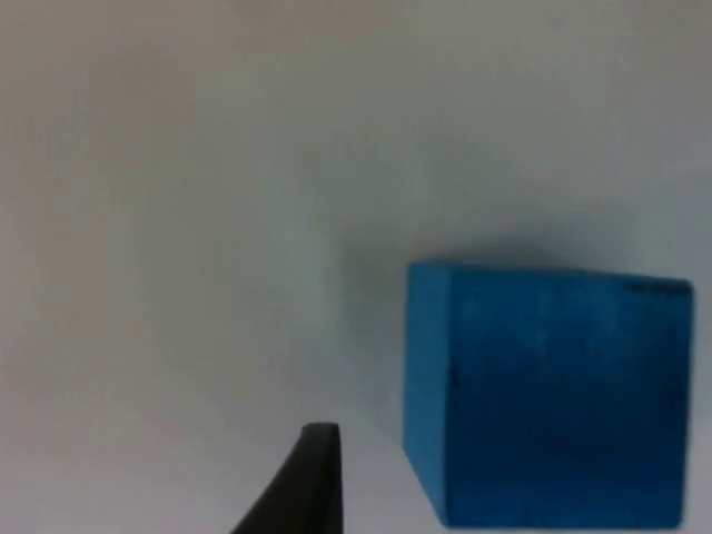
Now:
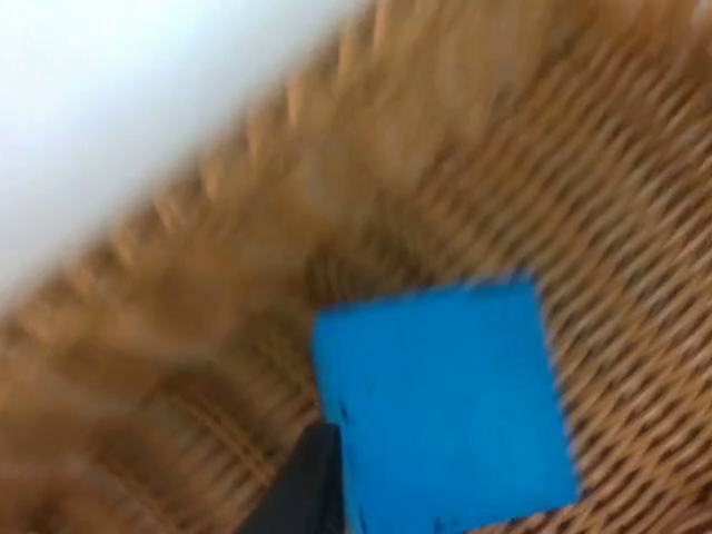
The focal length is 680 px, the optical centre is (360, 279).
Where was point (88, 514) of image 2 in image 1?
out of view
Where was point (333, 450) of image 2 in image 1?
on the gripper
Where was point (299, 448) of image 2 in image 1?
on the gripper
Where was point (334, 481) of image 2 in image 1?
on the gripper
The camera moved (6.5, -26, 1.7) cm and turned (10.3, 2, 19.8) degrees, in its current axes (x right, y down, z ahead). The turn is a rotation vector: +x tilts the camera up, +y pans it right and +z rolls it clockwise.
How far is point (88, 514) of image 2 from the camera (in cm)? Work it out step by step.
In image 1: out of view, so can't triangulate
Estimated depth ≈ 18.5 cm
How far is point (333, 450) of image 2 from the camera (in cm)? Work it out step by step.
In image 1: it moves with the camera, so can't triangulate
Estimated depth ≈ 10.3 cm
